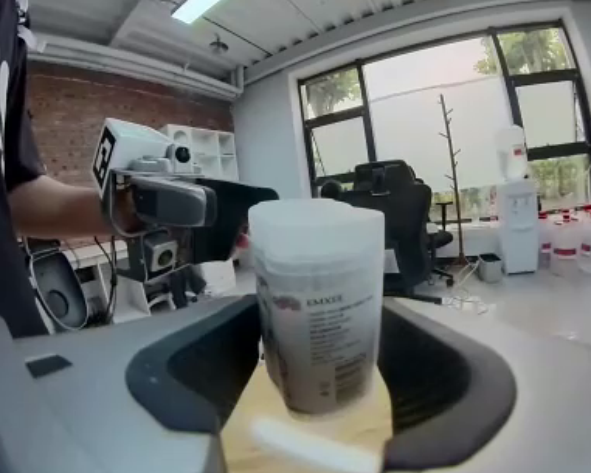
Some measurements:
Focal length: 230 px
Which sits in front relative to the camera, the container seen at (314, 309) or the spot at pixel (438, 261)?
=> the container seen at (314, 309)
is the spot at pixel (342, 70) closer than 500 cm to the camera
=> yes
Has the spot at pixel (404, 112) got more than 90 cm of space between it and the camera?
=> yes
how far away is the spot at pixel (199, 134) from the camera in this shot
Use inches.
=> around 107.5 in
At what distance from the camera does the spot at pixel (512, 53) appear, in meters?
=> around 1.449 m
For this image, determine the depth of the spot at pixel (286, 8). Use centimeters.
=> around 172.8 cm
